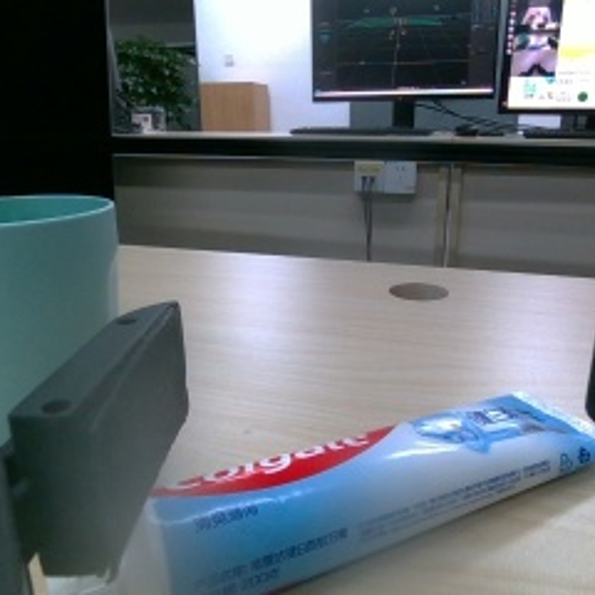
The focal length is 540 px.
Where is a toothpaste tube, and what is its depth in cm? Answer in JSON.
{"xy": [266, 521], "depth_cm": 15.1}
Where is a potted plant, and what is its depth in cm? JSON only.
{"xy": [154, 65], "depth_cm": 227.8}
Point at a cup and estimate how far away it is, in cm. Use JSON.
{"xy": [3, 259], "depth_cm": 19.4}
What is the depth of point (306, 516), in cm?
15.6
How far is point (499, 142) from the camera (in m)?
1.095
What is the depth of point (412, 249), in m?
1.522
